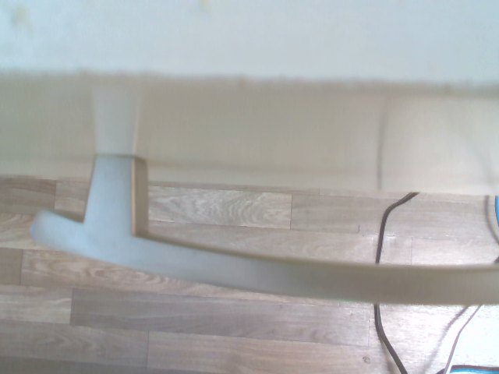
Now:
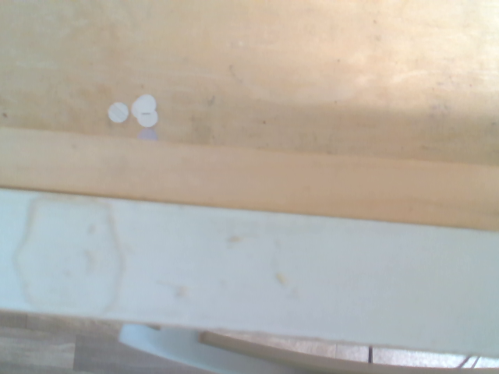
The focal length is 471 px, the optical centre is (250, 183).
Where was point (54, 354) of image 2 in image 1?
[50, 310]
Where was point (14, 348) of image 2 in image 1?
[8, 306]
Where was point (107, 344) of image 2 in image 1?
[105, 296]
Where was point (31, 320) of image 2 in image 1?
[25, 276]
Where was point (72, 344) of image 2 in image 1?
[69, 299]
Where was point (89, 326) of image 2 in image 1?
[85, 279]
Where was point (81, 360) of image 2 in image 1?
[78, 314]
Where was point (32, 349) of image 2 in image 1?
[27, 305]
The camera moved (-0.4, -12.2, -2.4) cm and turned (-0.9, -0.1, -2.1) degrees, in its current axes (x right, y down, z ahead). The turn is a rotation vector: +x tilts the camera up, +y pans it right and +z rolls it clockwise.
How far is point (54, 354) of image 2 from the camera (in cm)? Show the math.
In image 1: (50, 310)
Lens distortion: small
Corrected for the turn = (50, 310) rotated by (0.9, 0.1, 2.1) degrees = (47, 295)
Disparity in y = 295 - 354 = -59 px
Pixels from centre = 295 - 183 = 112 px
Depth = (focal length · move down - pixels from centre · move ahead) / disparity = (471 · (-12.2) - 112 · (-2.4)) / (-59) = (-5746.2 - (-268.8)) / (-59) = -5477.4 / (-59) = 92.8 cm
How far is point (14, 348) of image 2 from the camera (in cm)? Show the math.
In image 1: (8, 306)
Lens distortion: small
Corrected for the turn = (8, 306) rotated by (0.9, 0.1, 2.1) degrees = (6, 289)
Disparity in y = 289 - 348 = -59 px
Pixels from centre = 289 - 183 = 106 px
Depth = (focal length · move down - pixels from centre · move ahead) / disparity = (471 · (-12.2) - 106 · (-2.4)) / (-59) = (-5746.2 - (-254.4)) / (-59) = -5491.8 / (-59) = 93.1 cm
